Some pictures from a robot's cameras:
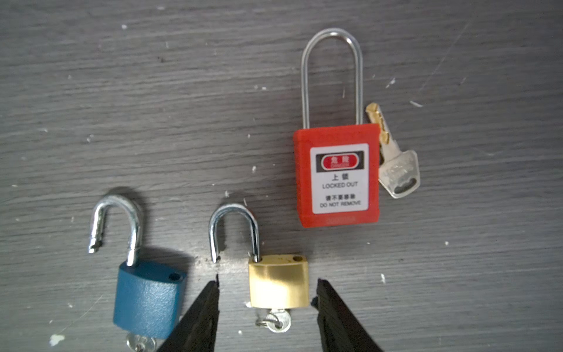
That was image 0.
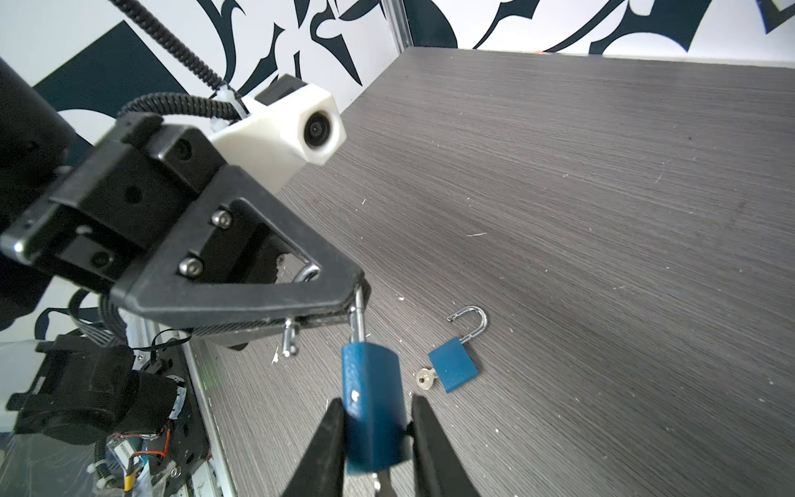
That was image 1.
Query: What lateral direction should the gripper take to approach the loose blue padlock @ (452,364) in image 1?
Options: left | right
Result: right
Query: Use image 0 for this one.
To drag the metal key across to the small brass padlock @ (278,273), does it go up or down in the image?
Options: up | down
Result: down
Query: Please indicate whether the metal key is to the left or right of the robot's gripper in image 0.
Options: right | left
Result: right
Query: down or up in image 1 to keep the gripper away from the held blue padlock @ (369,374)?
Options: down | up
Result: down
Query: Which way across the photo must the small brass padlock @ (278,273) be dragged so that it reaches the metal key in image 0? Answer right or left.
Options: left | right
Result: right
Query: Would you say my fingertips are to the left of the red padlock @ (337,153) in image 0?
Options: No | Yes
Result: Yes
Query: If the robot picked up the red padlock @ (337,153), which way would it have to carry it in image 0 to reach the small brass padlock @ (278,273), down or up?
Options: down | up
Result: down
